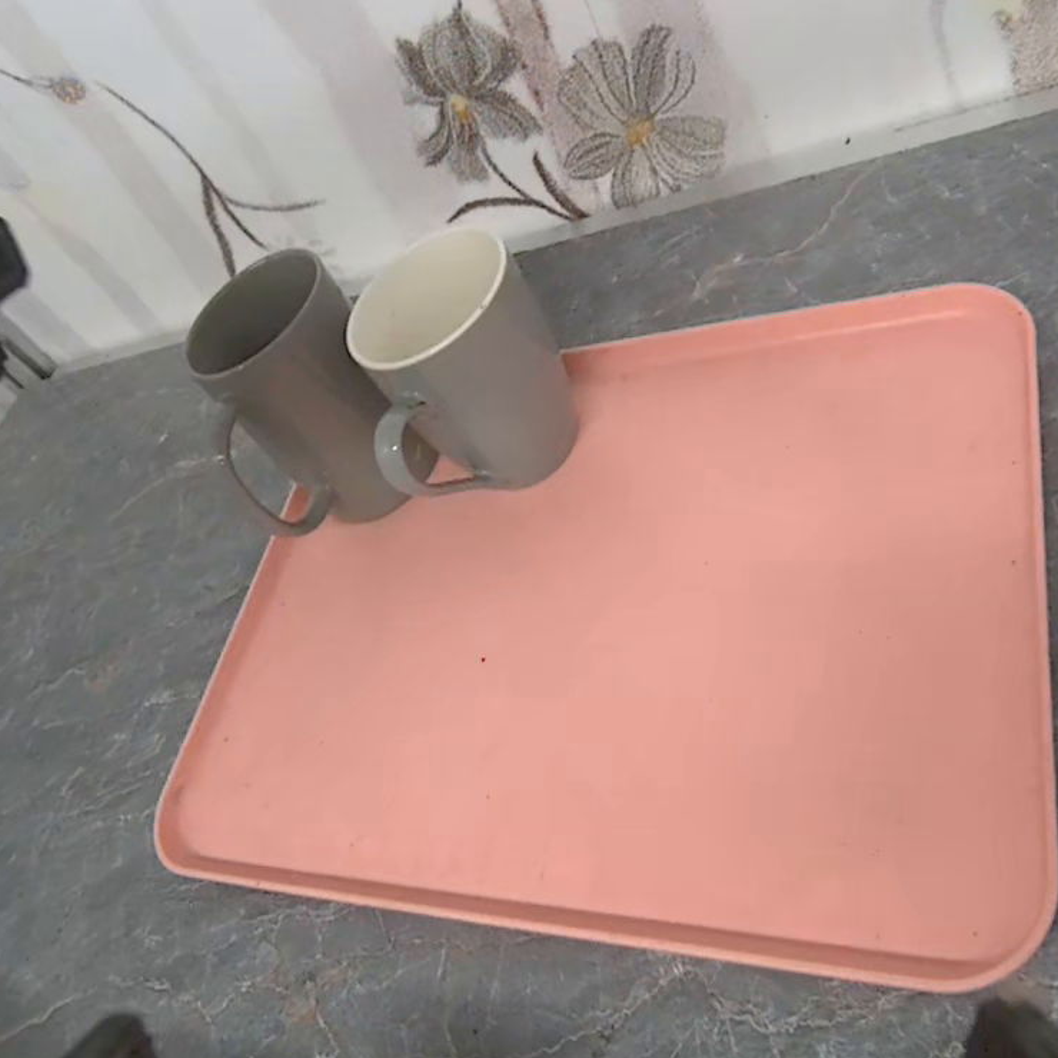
If your backpack had only a little room left, which would be easier to squeeze in: the light grey mug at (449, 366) or the pink tray at (658, 701)?
=> The light grey mug.
If only a small patch of counter is free, is the pink tray at (658, 701) the better one to put there rather than the light grey mug?
=> No.
